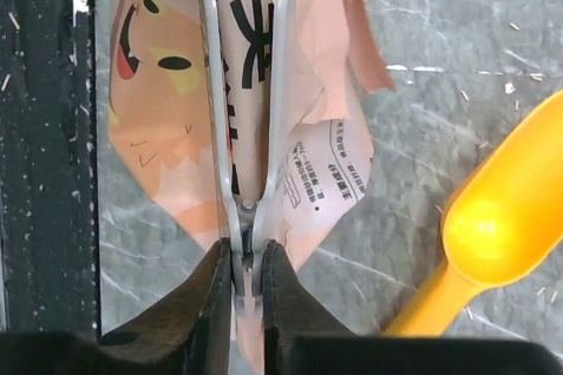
side-to-side offset of the yellow-orange scoop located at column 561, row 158 from fingertips
Give it in cm.
=> Approximately 16.3 centimetres right.
What is the depth gap between the gripper fingertips and the yellow-orange scoop, along the approach direction only? Give it in cm.
=> I'd say 9.3 centimetres.
